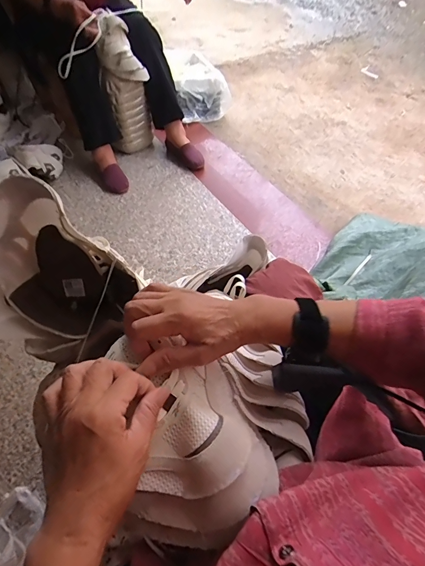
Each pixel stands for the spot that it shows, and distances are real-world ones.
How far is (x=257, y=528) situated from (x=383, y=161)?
1.64m

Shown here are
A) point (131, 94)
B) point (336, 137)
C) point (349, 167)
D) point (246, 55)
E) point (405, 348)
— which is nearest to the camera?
point (405, 348)

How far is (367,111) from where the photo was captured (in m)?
1.78

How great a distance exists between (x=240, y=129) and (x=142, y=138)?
482 millimetres

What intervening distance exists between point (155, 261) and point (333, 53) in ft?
7.06

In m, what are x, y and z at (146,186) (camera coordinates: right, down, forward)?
(-0.253, -0.373, 1.281)

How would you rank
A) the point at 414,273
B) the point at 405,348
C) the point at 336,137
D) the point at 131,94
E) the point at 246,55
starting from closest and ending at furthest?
the point at 405,348 → the point at 414,273 → the point at 131,94 → the point at 336,137 → the point at 246,55

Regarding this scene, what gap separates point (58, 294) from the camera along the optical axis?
452 mm

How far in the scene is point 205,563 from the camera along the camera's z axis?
29.9cm

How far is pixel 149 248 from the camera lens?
3.597ft

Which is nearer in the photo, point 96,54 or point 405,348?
point 405,348

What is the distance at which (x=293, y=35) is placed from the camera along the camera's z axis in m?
2.32

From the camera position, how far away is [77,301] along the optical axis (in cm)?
45.9

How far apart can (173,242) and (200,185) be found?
303mm

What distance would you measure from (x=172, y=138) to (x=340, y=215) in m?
0.73

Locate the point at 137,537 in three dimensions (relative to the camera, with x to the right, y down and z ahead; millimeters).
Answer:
(-71, 241, 319)

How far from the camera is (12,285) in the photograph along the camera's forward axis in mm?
407

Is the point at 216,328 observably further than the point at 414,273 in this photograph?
No

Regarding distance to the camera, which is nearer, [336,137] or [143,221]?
[143,221]

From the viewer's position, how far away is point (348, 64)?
6.934 feet

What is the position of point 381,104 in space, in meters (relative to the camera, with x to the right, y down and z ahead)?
(0.936, -0.988, 1.834)

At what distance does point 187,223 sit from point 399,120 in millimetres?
1411

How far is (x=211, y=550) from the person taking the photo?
30.4cm
